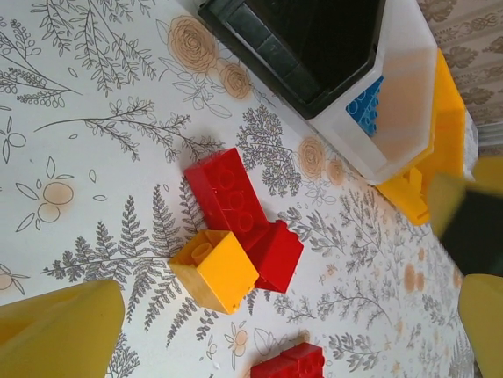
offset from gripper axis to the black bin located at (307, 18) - Right by 2.1 centimeters, up by 5.8 centimeters.
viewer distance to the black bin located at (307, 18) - 33.7 centimeters.
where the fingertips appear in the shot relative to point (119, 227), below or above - Below.
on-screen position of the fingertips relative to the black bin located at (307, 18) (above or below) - Below.
